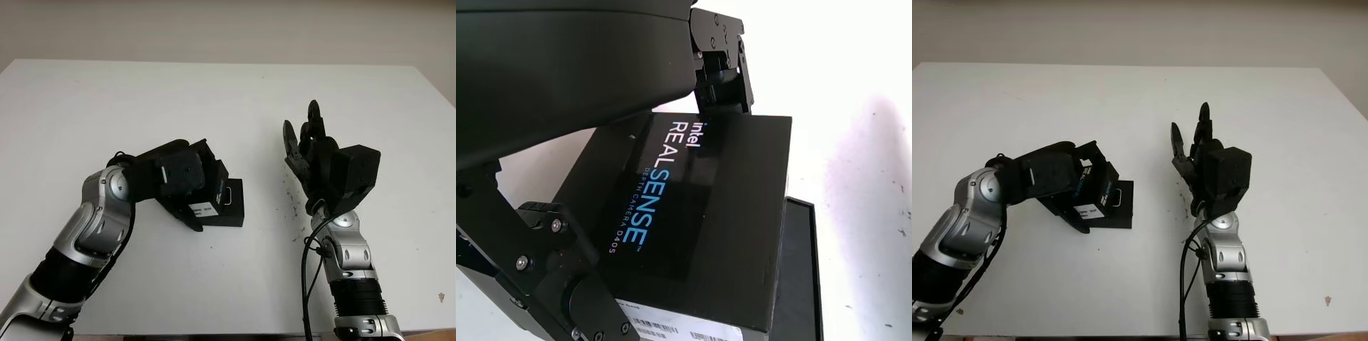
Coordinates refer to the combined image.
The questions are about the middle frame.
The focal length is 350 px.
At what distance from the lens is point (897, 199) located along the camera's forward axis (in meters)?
0.281

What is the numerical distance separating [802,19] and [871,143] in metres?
0.170

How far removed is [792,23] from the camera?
382 millimetres

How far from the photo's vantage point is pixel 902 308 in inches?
9.06

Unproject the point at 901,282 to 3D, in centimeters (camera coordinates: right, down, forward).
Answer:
(14.6, 7.6, 24.0)

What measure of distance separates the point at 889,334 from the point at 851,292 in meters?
0.031

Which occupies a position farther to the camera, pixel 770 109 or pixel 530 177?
pixel 770 109

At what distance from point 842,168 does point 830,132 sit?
0.038 meters

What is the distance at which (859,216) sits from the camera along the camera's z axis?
0.261 m

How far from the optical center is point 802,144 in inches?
11.27

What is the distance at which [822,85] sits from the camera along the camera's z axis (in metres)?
0.335

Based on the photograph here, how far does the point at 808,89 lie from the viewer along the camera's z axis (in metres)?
0.326

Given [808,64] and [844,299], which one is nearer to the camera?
[844,299]

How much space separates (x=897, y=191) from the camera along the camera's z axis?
28.6 cm

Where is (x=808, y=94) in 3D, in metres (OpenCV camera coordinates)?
(0.114, -0.069, 0.323)

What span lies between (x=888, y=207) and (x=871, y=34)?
0.240m

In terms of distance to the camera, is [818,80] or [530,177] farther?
[818,80]

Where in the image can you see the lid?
(692,225)

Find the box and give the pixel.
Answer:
[799,299]
